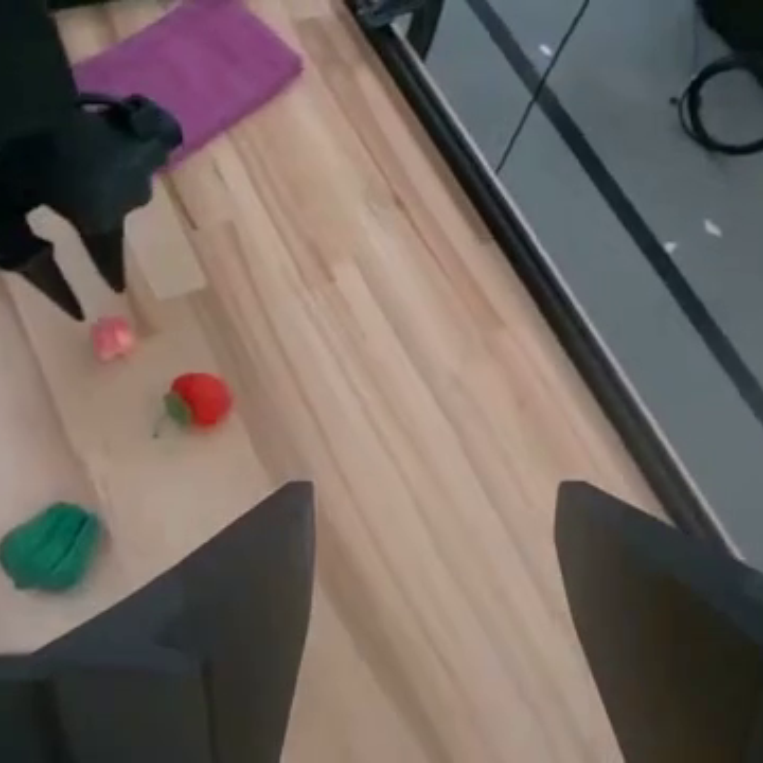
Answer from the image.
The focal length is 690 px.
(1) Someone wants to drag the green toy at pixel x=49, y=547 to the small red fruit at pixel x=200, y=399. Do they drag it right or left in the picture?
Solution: Right.
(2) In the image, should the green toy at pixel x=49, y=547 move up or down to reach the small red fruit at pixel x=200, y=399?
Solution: Up.
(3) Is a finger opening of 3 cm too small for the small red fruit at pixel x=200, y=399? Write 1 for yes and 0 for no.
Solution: 1
